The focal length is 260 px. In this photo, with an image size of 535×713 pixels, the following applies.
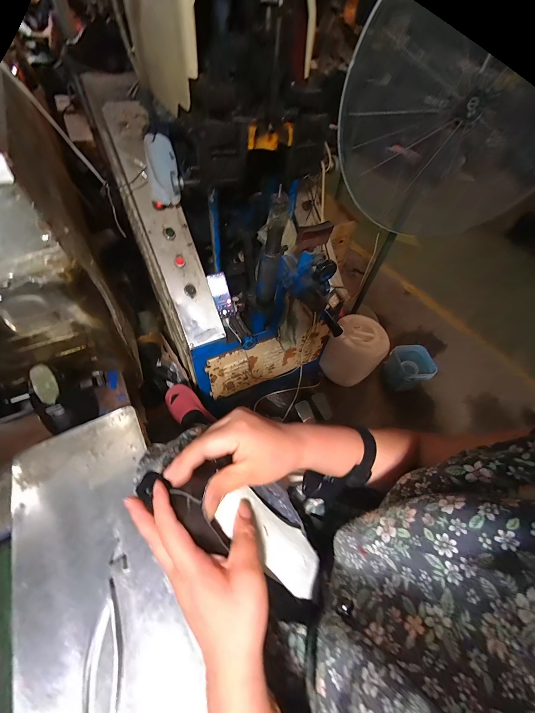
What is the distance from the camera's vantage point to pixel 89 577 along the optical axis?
0.397 m

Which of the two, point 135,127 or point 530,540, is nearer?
point 530,540

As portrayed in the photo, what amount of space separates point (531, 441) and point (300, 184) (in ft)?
3.046

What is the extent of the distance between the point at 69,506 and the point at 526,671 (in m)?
0.578

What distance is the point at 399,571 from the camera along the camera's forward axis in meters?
0.239

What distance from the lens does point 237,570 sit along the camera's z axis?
218 mm

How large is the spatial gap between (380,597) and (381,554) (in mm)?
34

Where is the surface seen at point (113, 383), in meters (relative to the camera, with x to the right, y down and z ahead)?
(-0.401, 0.069, 0.680)

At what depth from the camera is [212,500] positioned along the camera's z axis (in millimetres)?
225

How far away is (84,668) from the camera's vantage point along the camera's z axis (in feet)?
1.139

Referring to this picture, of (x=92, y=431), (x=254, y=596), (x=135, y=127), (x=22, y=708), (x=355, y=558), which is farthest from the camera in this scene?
(x=135, y=127)

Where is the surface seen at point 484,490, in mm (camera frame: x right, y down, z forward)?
(198, 123, 238)

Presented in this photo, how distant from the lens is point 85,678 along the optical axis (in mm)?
343

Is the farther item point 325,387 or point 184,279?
point 325,387

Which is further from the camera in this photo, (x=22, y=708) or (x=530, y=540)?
(x=22, y=708)

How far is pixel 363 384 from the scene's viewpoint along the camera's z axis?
1.615 meters

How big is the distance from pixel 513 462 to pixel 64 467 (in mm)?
656

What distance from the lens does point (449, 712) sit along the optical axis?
148 millimetres

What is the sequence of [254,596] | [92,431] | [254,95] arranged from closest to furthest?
[254,596] → [92,431] → [254,95]

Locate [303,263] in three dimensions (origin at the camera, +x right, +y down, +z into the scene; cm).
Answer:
(9.2, -23.8, 66.7)

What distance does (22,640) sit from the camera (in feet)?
1.161

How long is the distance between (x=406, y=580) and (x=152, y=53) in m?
1.197

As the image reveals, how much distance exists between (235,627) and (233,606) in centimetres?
1.3
